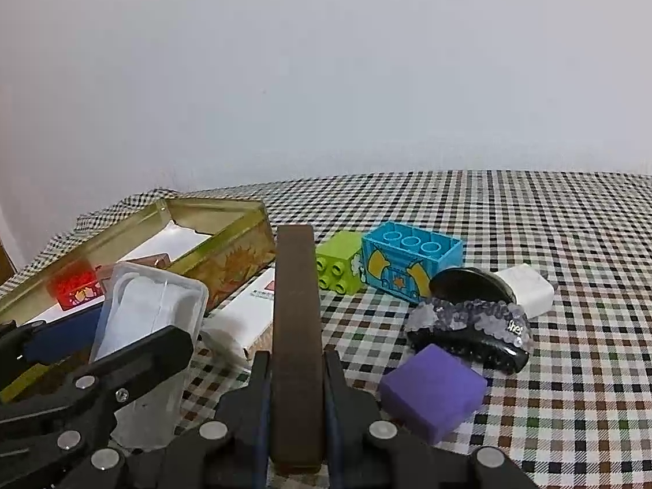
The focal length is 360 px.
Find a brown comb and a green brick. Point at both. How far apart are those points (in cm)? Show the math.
Brown comb: at (297, 333), depth ≈ 11.7 cm
Green brick: at (340, 262), depth ≈ 24.2 cm
Offset across the image ≈ 4.1 cm
Depth offset = 24.2 − 11.7 = 12.5 cm
Total distance = √(offset across the image² + depth offset²) = √(4.1² + 12.5²) = 13.2 cm
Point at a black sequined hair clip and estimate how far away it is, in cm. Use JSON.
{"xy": [473, 328], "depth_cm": 16.1}
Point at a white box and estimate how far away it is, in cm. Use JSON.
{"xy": [529, 288], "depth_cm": 18.1}
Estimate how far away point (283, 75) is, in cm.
43.4
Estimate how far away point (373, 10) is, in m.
0.334
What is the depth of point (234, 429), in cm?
8.1
